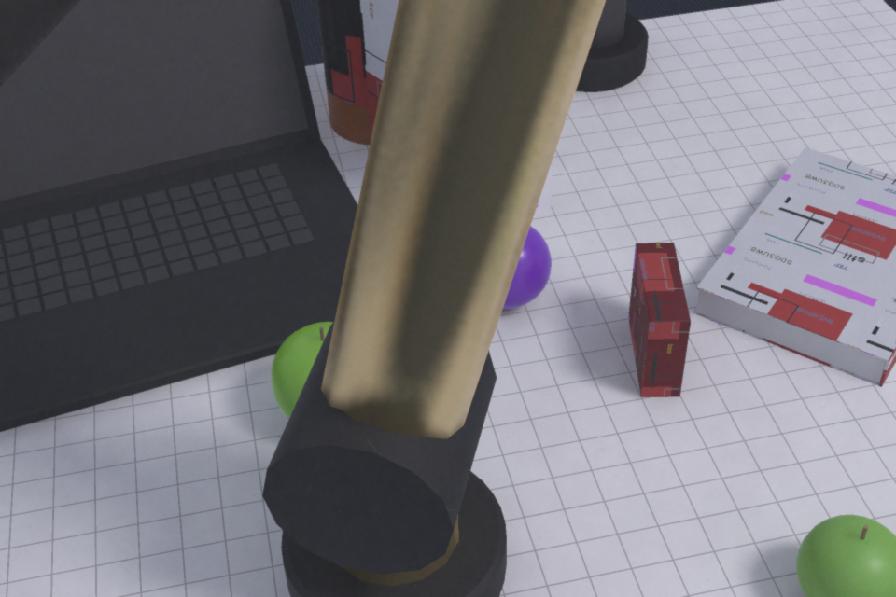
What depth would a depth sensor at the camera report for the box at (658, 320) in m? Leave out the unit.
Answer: 0.792
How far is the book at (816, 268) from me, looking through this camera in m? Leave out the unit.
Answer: 0.897
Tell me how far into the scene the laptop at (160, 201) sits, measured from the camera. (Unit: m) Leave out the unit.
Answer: 0.999
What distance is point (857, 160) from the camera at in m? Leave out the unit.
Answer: 1.037
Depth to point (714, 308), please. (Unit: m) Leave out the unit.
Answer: 0.889
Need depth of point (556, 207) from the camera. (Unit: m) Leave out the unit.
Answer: 1.000
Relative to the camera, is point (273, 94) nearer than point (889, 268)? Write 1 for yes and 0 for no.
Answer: 0
